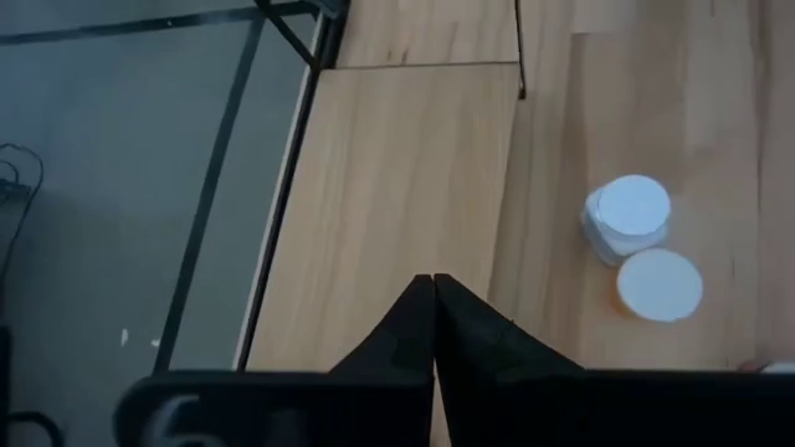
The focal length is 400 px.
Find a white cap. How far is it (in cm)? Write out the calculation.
Position in the image: (661, 283)
Edges: (648, 319), (671, 252)
Size in pixels = sqrt((671 - 648)^2 + (319 - 252)^2) = 71 px
True size: about 4.3 cm
Depth = focal length * true size / size in pixels = 400 * 4.3 / 71 = 24.2 cm
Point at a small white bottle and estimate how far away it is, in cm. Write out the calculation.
Position in the image: (627, 206)
Edges: (611, 183), (644, 249)
Size in pixels = sqrt((644 - 611)^2 + (249 - 183)^2) = 74 px
True size: about 4.6 cm
Depth = focal length * true size / size in pixels = 400 * 4.6 / 74 = 24.9 cm
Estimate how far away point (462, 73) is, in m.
0.342
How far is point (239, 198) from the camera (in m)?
1.470
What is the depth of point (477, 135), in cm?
32.6
